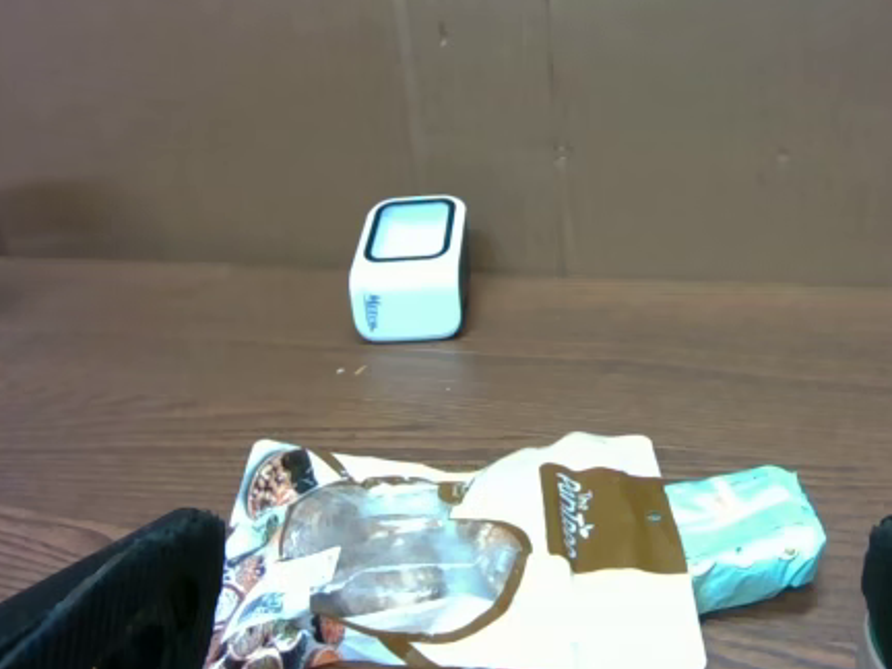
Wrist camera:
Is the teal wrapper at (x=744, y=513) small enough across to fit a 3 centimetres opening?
No.
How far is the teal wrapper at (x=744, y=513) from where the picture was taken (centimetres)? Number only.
31.5
